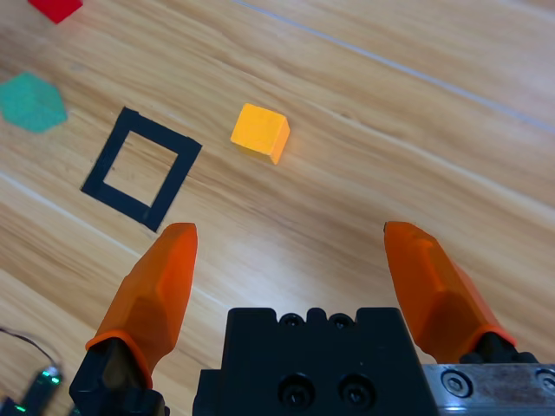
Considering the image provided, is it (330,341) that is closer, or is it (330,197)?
(330,341)

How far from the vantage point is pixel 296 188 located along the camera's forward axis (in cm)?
33.3

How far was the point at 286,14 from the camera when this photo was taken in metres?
0.349

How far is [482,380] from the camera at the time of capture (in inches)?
2.93

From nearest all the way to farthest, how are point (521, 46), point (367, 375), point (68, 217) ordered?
point (367, 375), point (521, 46), point (68, 217)

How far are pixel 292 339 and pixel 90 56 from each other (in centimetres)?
42.5

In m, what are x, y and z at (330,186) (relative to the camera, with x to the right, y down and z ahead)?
(0.052, -0.027, 0.328)

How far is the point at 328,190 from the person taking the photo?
1.077 ft

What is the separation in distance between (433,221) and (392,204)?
1.55 inches

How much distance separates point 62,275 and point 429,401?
39.6 centimetres

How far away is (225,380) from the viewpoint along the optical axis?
6.6cm

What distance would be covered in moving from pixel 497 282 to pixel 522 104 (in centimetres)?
16.4

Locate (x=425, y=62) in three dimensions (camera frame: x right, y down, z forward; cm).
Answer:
(14.3, -14.7, 32.4)

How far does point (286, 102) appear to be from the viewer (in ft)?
1.119

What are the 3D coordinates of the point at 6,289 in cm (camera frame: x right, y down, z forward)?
(-29.7, 8.1, 36.9)

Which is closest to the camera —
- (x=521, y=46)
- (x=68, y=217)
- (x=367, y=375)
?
(x=367, y=375)

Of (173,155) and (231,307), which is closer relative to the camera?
(231,307)

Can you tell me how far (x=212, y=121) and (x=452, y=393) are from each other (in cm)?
32.7

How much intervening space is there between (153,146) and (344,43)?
0.222 m

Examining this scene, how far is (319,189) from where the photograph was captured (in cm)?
33.0

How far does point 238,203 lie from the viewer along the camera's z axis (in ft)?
1.116

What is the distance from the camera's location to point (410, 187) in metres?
0.317
